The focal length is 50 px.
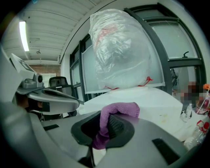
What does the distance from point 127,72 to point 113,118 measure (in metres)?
0.117

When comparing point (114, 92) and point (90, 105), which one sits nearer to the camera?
point (90, 105)

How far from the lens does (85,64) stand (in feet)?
4.115

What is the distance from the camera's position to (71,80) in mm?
1819

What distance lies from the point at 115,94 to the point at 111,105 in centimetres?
9.7

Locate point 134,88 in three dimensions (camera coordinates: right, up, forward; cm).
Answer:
(10.8, -0.8, 16.3)

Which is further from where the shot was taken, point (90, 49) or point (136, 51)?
point (90, 49)

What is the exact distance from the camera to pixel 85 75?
131.2cm

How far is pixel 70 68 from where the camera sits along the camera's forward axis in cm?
179.9

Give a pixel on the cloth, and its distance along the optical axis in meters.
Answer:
[117, 107], 0.081 meters

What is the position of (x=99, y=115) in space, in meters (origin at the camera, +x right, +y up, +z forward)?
(-0.011, -0.059, 0.088)

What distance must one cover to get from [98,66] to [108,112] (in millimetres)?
163

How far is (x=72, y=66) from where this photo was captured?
5.639ft

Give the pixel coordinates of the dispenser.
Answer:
(154, 98)

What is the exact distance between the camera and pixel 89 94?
4.581 ft

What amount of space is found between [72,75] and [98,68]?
211.9 cm

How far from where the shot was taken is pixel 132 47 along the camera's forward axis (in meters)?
0.107

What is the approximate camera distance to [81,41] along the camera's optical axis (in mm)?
1319
